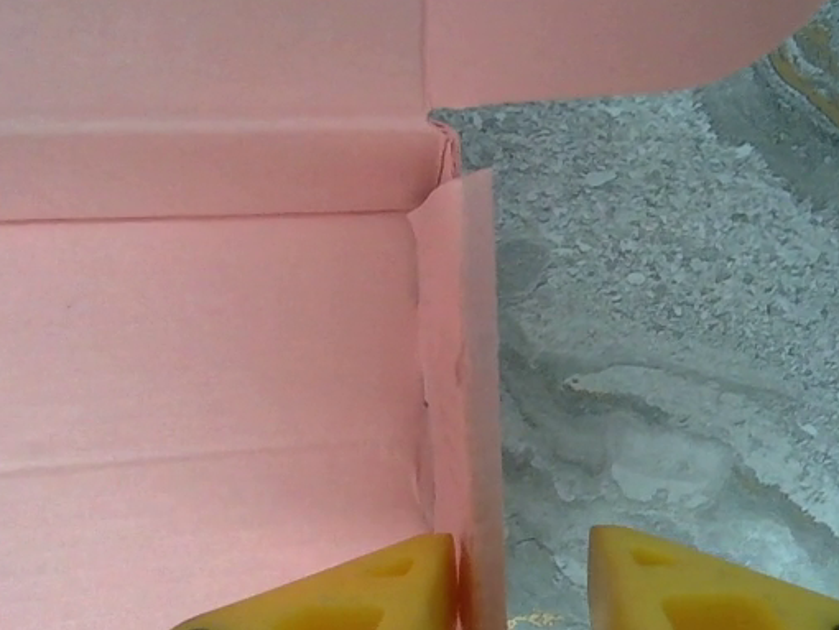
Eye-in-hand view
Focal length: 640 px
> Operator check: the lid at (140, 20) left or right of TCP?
Left, no doubt.
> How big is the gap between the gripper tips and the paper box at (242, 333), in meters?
Estimated at 0.065m.
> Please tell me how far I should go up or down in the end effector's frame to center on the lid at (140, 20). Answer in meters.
It's 0.072m up in the gripper's frame.
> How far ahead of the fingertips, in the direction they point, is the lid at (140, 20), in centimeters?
5.3cm along the approach axis.
